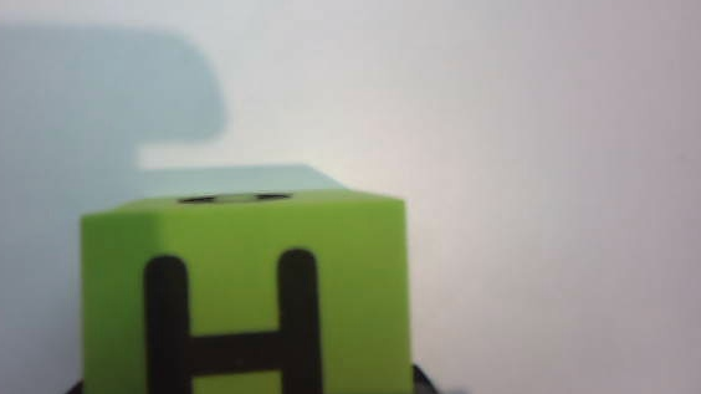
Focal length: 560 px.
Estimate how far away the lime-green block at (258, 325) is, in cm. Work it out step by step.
True span ≈ 4.6 cm
Opposite edges: (83, 328), (409, 323)
Span in the image = √((409 - 83)² + (328 - 323)²) = 326 px
Distance from the camera = focal length · true span / span in the image = 560 · 4.6 / 326 = 7.9 cm
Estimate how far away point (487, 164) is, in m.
0.143
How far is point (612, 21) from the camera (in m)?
0.147
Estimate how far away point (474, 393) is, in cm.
14.1
